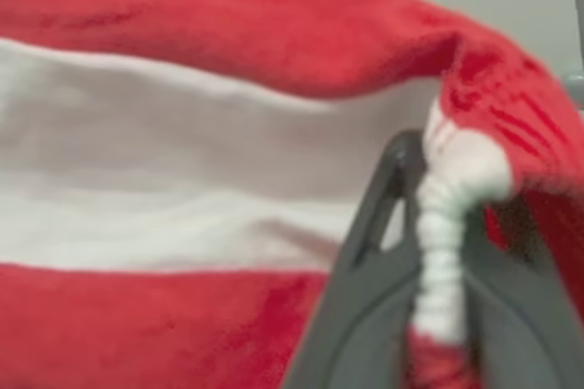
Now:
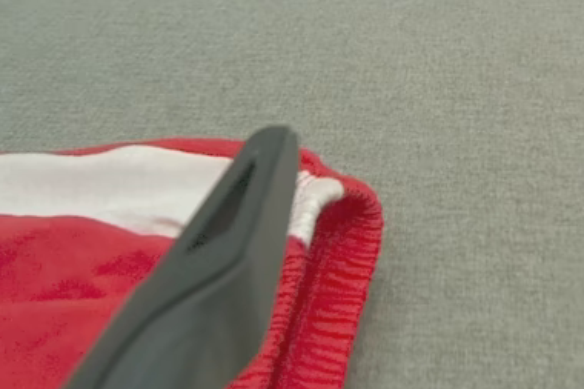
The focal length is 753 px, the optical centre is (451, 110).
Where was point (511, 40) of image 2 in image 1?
out of view
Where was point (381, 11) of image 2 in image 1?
out of view
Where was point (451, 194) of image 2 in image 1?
out of view
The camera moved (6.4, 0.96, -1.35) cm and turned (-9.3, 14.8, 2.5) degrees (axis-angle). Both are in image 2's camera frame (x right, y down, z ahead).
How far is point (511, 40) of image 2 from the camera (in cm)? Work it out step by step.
Match in image 1: out of view, so can't triangulate
Depth ≈ 34.1 cm
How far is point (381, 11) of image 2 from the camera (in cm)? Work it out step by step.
Match in image 1: out of view, so can't triangulate
Depth ≈ 37.5 cm
